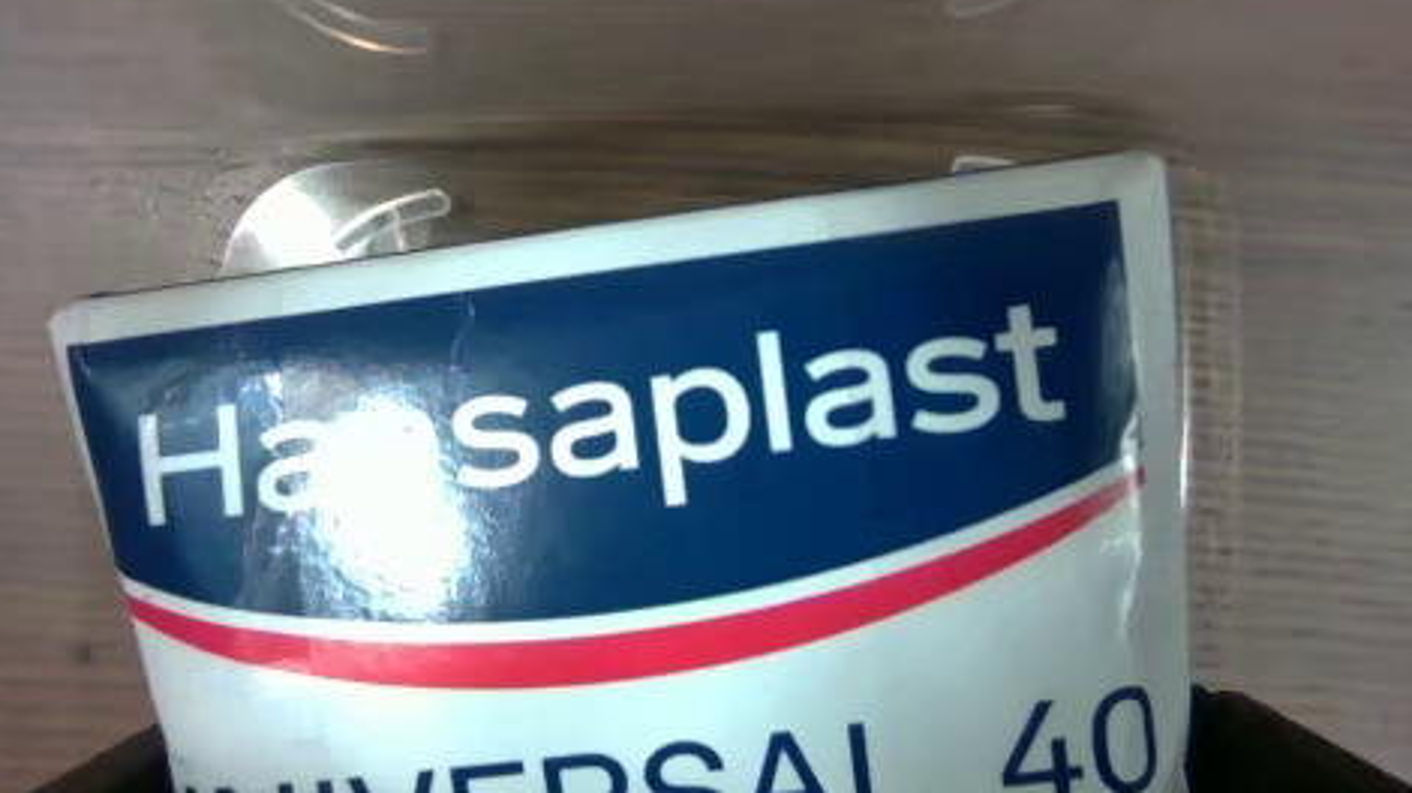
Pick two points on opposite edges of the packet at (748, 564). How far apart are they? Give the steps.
True span ≈ 7.2 cm
Endpoints: (129, 609), (1181, 533)
Span in pixels = √((1181 − 129)² + (609 − 533)²) = 1055 px
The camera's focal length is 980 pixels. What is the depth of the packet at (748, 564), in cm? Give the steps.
Distance from the camera = focal length × true span / span in pixels = 980 × 7.2 / 1055 = 6.7 cm
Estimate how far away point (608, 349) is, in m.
0.063
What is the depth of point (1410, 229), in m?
0.111
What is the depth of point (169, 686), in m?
0.067
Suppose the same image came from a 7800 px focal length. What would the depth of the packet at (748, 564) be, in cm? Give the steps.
Distance from the camera = focal length × true span / span in pixels = 7800 × 7.2 / 1055 = 53.2 cm
